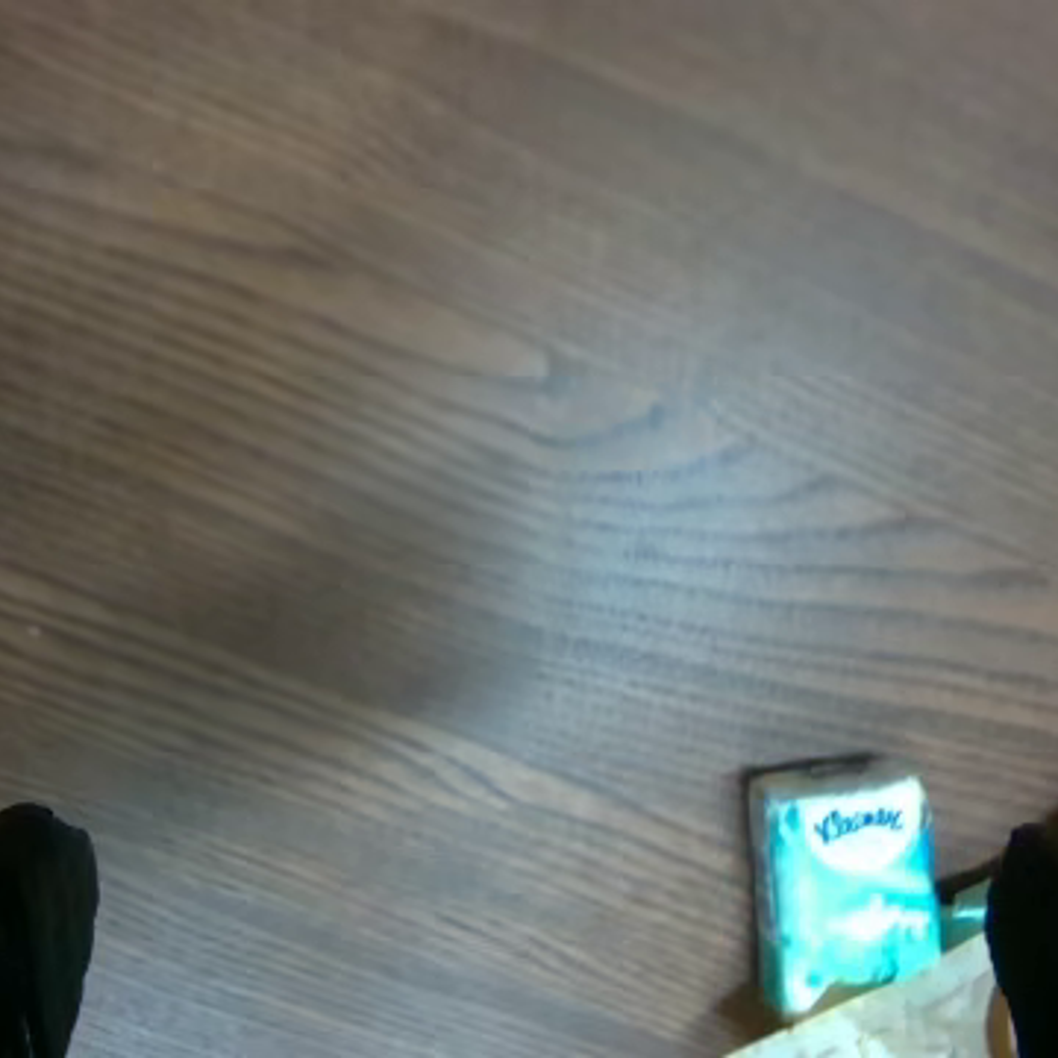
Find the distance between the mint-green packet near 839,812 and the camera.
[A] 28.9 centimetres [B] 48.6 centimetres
A
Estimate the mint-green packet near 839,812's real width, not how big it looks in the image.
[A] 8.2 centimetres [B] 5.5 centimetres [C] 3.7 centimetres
B
